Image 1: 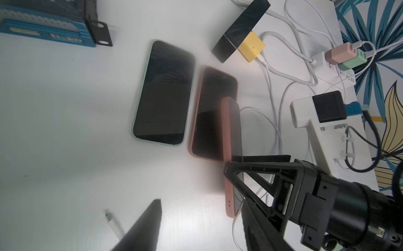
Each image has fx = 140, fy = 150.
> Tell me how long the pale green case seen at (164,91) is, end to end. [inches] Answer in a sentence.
The maximum extent of the pale green case seen at (164,91) is roughly 5.7 inches.
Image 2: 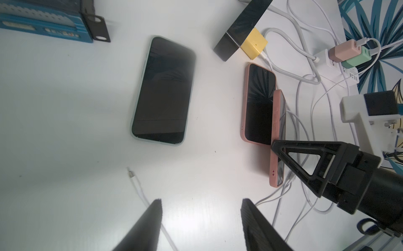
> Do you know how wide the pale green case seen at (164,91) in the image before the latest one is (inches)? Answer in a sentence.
The breadth of the pale green case seen at (164,91) in the image before the latest one is about 2.8 inches.
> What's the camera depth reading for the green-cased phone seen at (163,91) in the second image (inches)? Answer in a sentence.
The range from the camera to the green-cased phone seen at (163,91) in the second image is 7.9 inches.
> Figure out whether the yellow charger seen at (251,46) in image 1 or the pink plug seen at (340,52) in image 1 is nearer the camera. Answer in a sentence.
Of the two, the pink plug seen at (340,52) in image 1 and the yellow charger seen at (251,46) in image 1, the one nearest the camera is the yellow charger.
